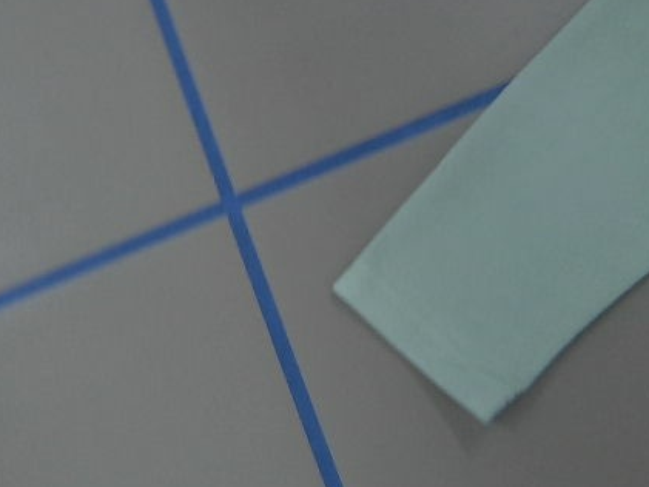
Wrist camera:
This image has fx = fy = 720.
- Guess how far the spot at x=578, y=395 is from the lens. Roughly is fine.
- Close to 0.41 meters.
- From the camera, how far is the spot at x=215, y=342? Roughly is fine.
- Its depth is about 0.44 meters.
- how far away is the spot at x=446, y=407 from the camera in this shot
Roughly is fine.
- 0.42 meters from the camera.
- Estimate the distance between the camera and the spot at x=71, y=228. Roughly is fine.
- 0.46 meters or so.
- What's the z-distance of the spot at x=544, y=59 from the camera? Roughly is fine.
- 0.44 meters or so.
